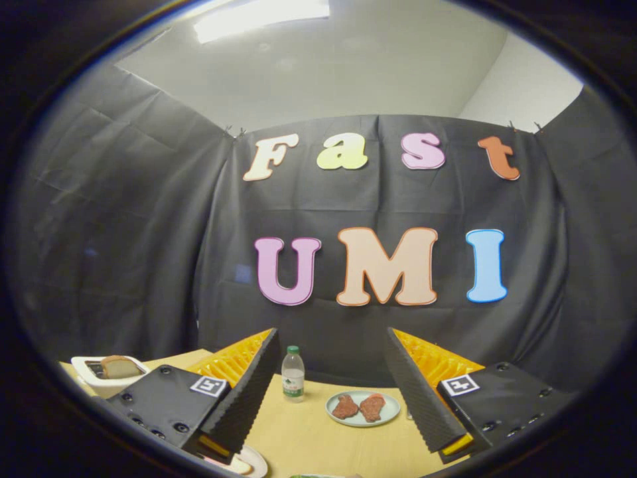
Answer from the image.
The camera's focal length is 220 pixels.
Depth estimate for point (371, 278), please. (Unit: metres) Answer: I'd estimate 0.724 m.
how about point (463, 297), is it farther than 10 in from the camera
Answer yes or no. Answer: yes
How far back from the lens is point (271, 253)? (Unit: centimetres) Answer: Somewhere near 87.4 cm.
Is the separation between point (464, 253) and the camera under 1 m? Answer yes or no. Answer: yes
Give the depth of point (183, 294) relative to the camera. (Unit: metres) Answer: It's roughly 0.860 m from the lens.
